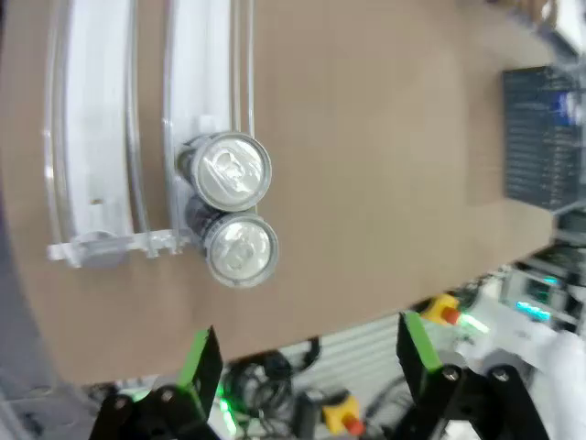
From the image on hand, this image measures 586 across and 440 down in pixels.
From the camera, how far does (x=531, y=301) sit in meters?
2.123

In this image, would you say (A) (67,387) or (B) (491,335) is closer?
(B) (491,335)

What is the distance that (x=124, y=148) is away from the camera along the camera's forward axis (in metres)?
0.311

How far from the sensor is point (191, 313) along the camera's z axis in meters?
0.386

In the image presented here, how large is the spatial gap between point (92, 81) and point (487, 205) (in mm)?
683

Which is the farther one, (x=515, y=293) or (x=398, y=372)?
(x=515, y=293)

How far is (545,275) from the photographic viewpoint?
2.003 meters

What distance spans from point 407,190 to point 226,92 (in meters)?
0.303

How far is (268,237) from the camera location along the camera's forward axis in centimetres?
24.5

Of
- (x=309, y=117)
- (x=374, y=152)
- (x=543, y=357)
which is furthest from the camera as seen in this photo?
(x=543, y=357)

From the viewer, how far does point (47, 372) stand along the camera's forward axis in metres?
1.085

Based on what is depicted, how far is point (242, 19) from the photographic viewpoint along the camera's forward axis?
0.333m

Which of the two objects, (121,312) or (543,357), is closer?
(121,312)

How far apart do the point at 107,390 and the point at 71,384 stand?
1165 mm

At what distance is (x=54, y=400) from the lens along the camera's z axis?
43.58 inches

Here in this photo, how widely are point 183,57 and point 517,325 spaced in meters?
0.902

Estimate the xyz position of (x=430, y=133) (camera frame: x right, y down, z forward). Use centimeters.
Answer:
(21.9, -14.6, 48.7)

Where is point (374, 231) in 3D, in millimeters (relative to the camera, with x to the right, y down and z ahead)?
(119, 9, 476)

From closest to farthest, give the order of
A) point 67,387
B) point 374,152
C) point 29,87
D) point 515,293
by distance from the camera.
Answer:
1. point 29,87
2. point 374,152
3. point 67,387
4. point 515,293

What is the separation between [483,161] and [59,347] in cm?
75.0

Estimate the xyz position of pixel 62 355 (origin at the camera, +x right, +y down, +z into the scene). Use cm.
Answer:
(-29.0, 16.3, 32.4)

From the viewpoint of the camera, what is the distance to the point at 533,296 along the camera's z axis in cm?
211.6

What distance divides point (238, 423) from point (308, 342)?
0.712 ft
